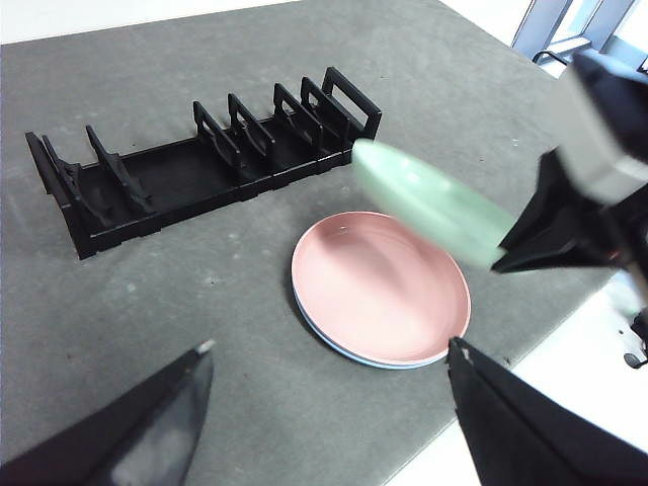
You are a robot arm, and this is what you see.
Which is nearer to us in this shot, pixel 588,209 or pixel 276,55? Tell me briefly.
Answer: Of pixel 276,55 and pixel 588,209, the one nearer the lens is pixel 588,209.
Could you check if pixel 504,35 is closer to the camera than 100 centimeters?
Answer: no
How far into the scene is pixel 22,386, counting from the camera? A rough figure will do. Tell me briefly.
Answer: The distance between the lens and pixel 22,386 is 39 centimeters.
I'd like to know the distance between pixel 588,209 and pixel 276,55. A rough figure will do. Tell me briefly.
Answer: From pixel 588,209 to pixel 276,55 it is 66 centimeters.
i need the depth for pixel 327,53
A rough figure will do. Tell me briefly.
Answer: Pixel 327,53 sits 85 centimeters from the camera.
